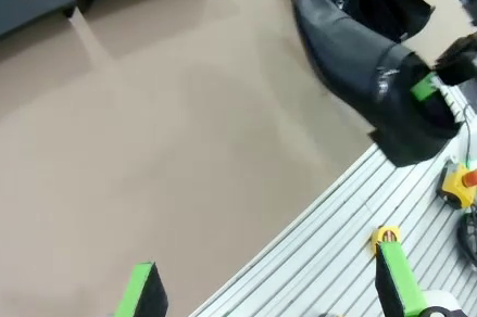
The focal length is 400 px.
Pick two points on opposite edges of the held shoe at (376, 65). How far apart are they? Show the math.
Physical size ~ 10.3 cm
Endpoints: (339, 98), (401, 44)
Size in the image = sqrt((401 - 339)**2 + (98 - 44)**2) = 82 px
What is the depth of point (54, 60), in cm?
43.0
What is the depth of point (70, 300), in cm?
35.9
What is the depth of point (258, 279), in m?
0.611
